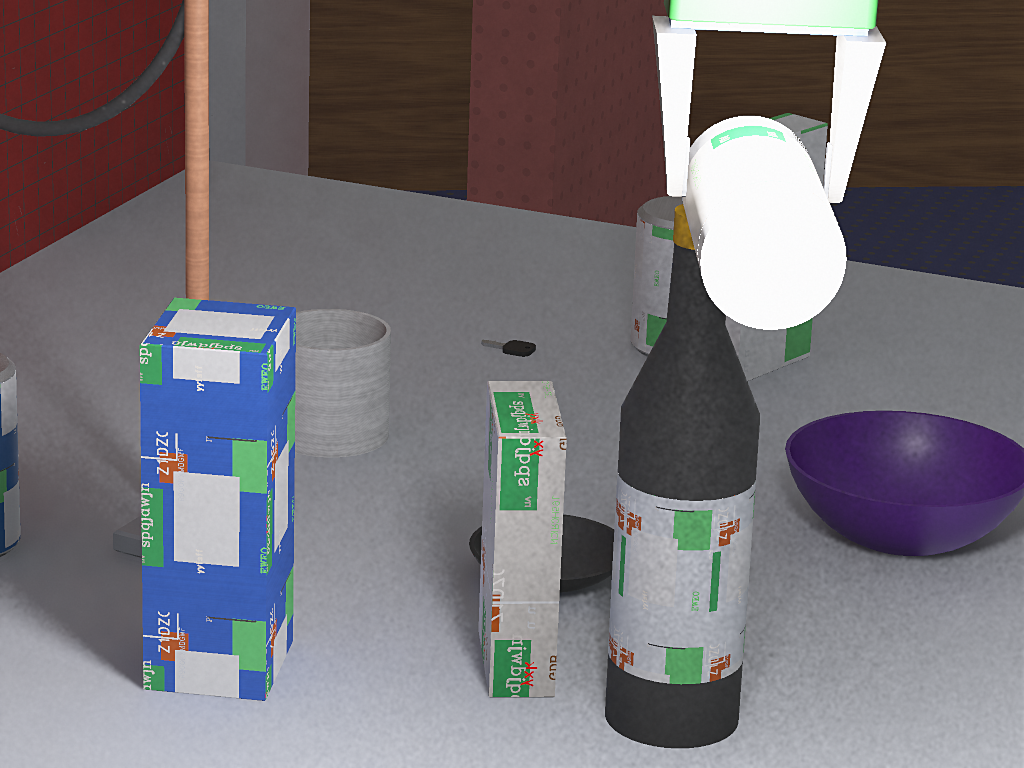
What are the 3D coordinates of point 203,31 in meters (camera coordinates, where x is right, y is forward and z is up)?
(-0.183, 1.754, 0.210)

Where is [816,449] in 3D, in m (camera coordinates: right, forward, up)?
(0.201, 1.952, -0.043)

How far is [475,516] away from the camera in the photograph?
1924mm

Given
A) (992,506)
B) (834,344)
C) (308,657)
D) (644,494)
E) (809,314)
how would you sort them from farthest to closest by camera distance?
(834,344)
(992,506)
(308,657)
(644,494)
(809,314)

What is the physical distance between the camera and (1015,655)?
1762mm

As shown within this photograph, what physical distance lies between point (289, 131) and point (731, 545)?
2.525 meters

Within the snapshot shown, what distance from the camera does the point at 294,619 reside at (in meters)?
1.773

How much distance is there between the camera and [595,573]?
1800 millimetres

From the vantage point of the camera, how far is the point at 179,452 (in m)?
1.624

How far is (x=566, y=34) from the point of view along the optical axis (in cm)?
397.4

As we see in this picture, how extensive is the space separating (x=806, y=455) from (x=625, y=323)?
14.33 inches

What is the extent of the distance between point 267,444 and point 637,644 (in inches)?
9.10

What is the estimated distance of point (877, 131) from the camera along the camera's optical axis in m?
5.629

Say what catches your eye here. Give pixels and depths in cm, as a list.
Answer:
- box [217, 497]: 163.1 cm

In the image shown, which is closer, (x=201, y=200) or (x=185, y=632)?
(x=185, y=632)

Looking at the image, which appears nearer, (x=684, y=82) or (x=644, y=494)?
(x=684, y=82)

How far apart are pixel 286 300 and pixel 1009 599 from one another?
2.294ft

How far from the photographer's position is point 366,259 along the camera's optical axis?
2396mm
